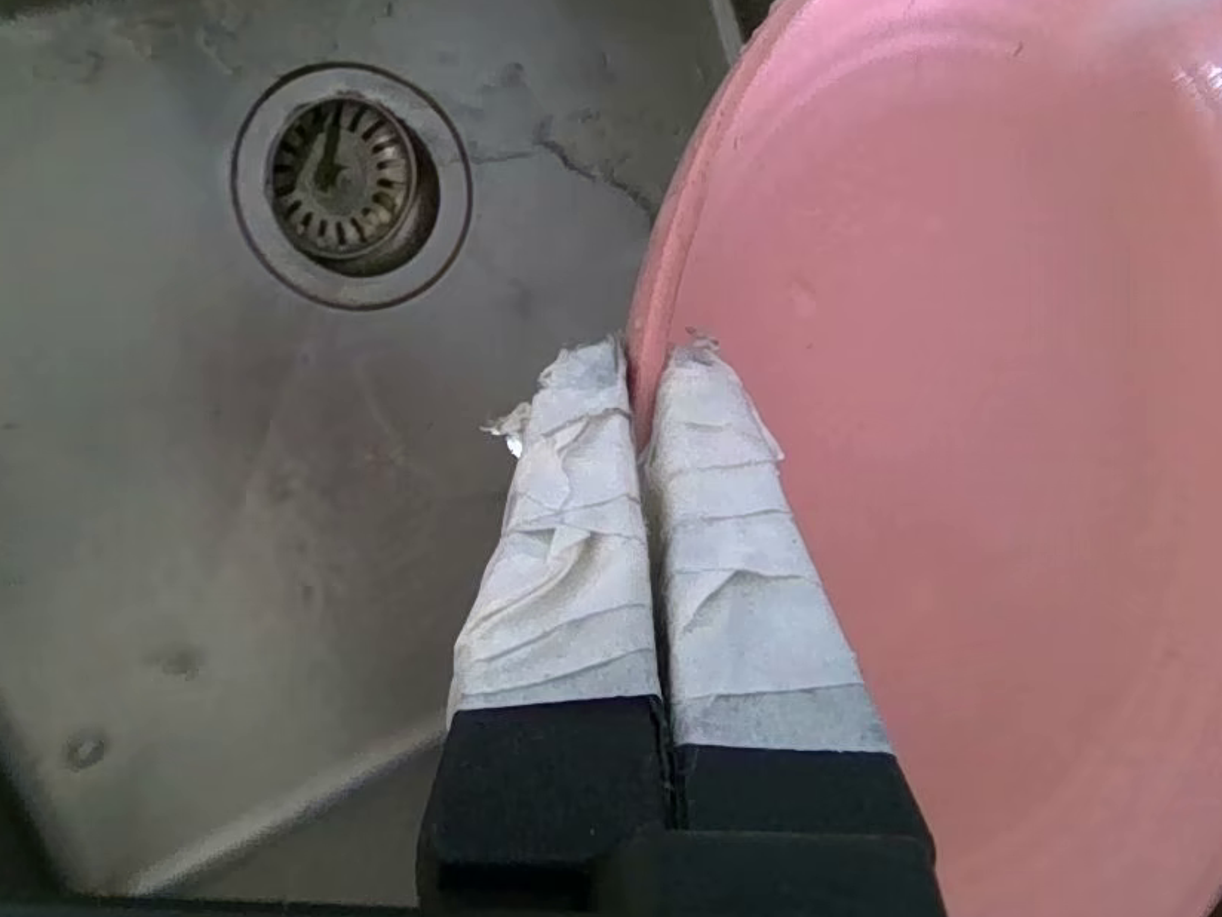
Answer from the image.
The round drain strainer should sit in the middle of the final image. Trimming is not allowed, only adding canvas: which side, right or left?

Left.

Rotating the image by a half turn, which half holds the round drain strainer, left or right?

Right.

